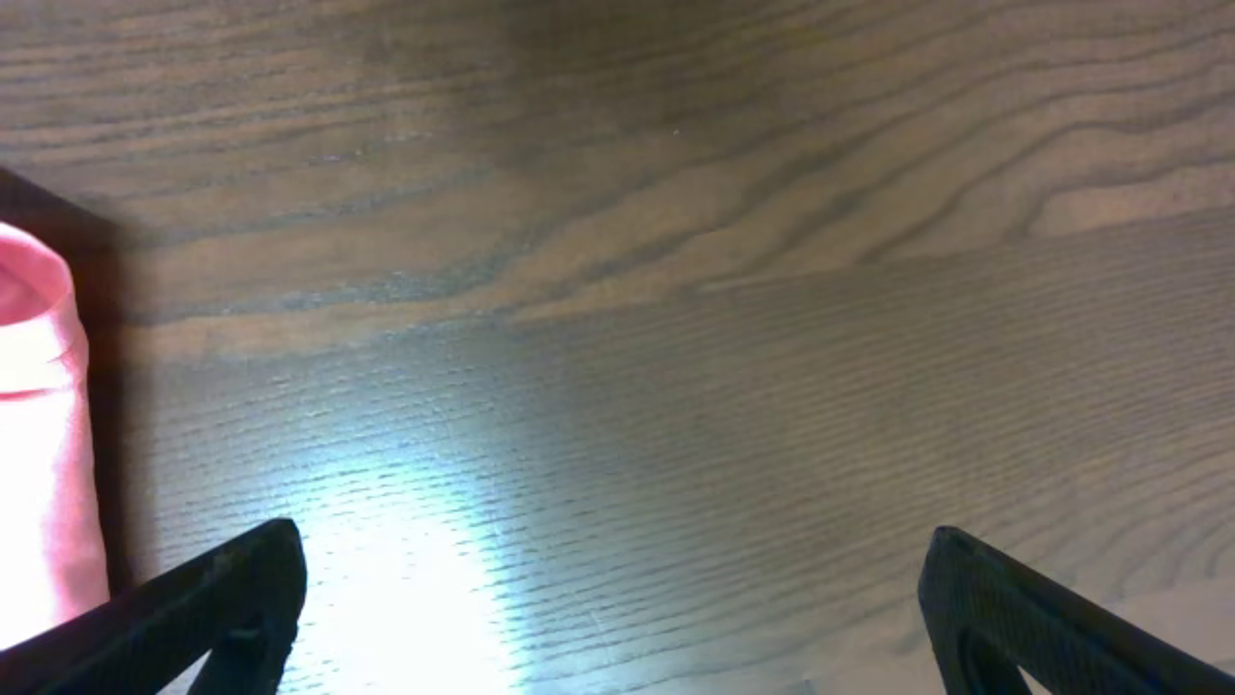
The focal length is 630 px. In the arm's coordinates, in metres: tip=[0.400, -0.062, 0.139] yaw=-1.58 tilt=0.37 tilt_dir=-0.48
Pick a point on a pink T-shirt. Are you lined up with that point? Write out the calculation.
Pink T-shirt: pixel (53, 578)
Going straight down, the gripper lands at: (547, 397)
Gap right in the picture: about -0.170 m
Gap up in the picture: about -0.058 m
Picture right, in the arm's axes = (cos(yaw), sin(yaw)) = (cos(-1.58), sin(-1.58)) = (-0.009, -1.000)
Picture up, in the arm's axes = (-sin(yaw), cos(yaw)) = (1.000, -0.009)
Move = gap right * picture right + gap up * picture up = -0.170 * (-0.009, -1.000) + (-0.058) * (1.000, -0.009) = (-0.056, 0.171) m
Goal = tip + move = (0.400, -0.062) + (-0.056, 0.171) = (0.344, 0.109) m
Length of the move = sqrt((-0.056)^2 + 0.171^2) = 0.180 m
Lined up (within 0.02 m)? 0.180 >= 0.02, so no
